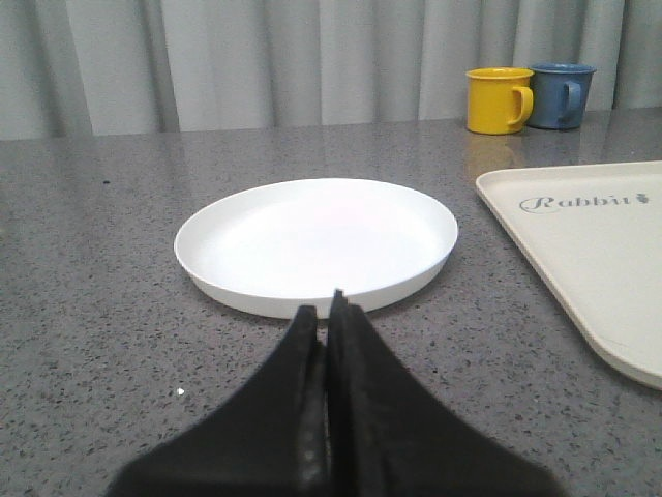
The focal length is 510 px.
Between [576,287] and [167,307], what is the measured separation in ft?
0.769

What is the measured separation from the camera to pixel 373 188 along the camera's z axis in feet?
1.367

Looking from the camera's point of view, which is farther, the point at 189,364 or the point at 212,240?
the point at 212,240

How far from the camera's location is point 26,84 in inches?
26.73

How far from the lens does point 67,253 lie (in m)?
0.376

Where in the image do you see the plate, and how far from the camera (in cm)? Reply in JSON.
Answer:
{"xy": [317, 239], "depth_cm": 37.0}

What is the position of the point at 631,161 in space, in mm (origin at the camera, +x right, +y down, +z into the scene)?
(291, -63, 496)

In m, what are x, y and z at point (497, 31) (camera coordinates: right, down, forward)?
(0.217, -0.254, 0.671)

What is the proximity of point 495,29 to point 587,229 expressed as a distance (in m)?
0.412

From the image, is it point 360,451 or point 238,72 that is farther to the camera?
point 238,72

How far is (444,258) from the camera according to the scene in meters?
0.289

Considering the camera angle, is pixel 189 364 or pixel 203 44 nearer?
pixel 189 364

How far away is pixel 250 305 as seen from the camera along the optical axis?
0.898 ft

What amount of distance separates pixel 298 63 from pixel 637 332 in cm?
55.0

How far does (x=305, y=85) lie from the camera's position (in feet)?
2.290

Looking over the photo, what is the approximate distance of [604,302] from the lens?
27.1 centimetres

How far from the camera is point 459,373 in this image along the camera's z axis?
0.759 ft

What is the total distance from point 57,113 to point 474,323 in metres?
0.677
